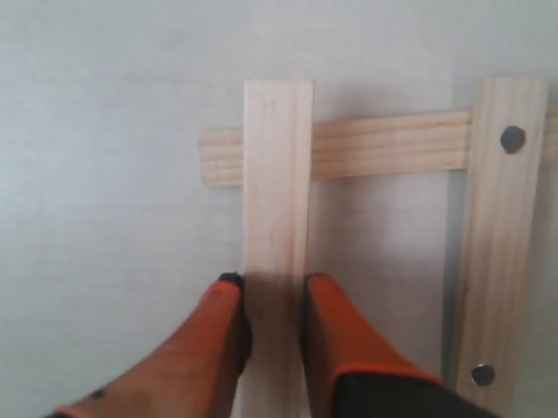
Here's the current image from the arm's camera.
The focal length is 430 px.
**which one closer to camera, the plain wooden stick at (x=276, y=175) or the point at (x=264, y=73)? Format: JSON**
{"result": "plain wooden stick at (x=276, y=175)"}

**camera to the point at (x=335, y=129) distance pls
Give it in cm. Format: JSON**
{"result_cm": 13.3}

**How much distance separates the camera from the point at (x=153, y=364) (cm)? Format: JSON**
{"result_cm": 7.3}

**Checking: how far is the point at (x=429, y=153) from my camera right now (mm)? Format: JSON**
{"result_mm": 134}

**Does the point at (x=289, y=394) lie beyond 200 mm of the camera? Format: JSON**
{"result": false}

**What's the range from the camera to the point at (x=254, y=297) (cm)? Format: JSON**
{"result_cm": 11.1}

